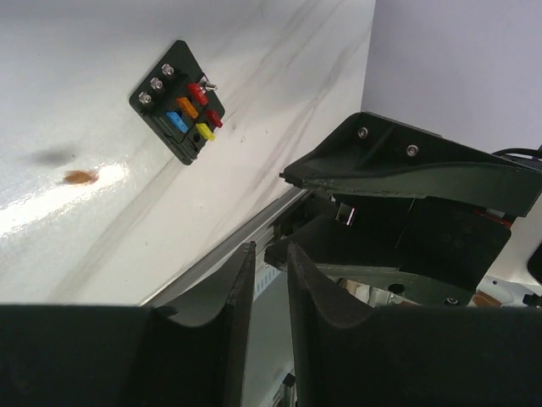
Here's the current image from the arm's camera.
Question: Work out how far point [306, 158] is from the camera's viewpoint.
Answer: Approximately 16.6 cm.

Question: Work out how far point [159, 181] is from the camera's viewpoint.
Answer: Approximately 29.5 cm.

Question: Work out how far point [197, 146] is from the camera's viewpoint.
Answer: Approximately 29.2 cm.

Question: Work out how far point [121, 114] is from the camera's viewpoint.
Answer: Approximately 24.5 cm.

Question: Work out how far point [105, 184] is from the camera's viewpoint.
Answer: Approximately 25.1 cm.

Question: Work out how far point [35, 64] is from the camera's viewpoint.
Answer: Approximately 19.0 cm.

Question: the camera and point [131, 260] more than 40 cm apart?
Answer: No.

